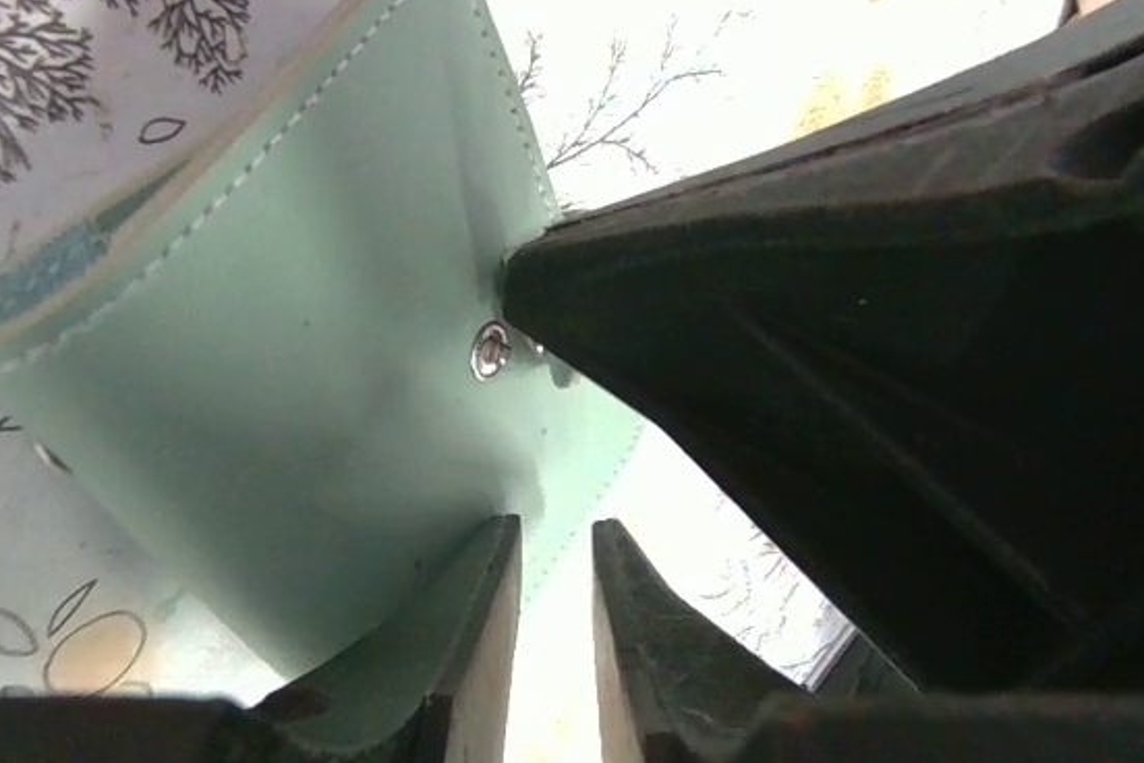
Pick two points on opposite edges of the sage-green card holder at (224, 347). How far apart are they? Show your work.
Actual size ≈ 7.3 cm
Edge pixels: (139, 537), (551, 190)
Size in pixels = sqrt((551 - 139)^2 + (537 - 190)^2) = 539 px
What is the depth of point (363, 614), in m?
0.125
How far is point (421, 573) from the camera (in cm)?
13.2
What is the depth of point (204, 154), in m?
0.093
